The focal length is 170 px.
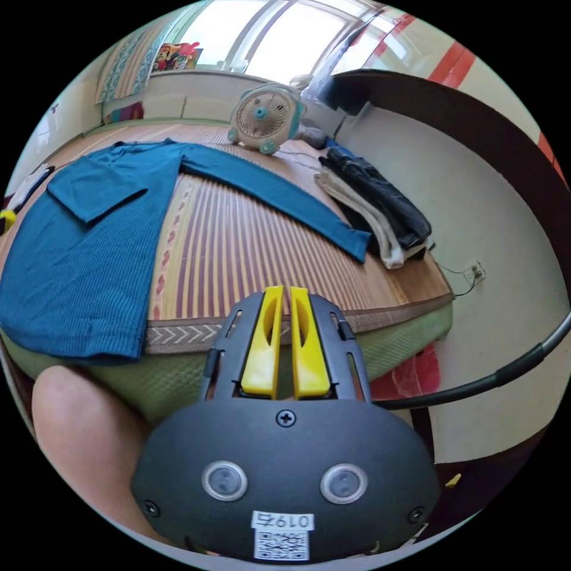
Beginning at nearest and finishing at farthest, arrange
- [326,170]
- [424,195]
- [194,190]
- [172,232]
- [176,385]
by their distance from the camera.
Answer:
[176,385] → [172,232] → [194,190] → [326,170] → [424,195]

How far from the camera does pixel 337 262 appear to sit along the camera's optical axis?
312mm

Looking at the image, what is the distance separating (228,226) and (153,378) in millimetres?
238

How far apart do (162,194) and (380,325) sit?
474 mm

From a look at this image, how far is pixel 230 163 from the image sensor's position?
1.262 ft

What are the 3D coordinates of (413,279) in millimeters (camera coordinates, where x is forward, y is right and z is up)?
(439, 396, 29)

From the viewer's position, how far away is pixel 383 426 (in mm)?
39

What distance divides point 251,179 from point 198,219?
0.208m

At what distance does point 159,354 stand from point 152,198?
0.278 m

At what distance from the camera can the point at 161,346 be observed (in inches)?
5.42

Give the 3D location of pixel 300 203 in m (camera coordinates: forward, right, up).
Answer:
(0.373, 0.031, 0.208)

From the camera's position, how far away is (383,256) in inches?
14.80

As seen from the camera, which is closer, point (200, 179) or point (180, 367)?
point (180, 367)

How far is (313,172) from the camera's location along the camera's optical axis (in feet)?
2.129

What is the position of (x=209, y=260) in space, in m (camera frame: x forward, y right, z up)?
(0.208, -0.105, 0.039)

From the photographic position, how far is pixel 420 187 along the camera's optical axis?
0.788 meters

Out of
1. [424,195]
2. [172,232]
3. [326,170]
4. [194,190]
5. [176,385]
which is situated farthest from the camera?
[424,195]

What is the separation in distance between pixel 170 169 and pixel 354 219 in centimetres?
50.1

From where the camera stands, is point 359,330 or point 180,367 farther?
point 359,330

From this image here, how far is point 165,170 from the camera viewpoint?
0.851 ft

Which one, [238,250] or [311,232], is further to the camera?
[311,232]

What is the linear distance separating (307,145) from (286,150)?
0.558 meters

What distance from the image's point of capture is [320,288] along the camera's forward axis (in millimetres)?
258
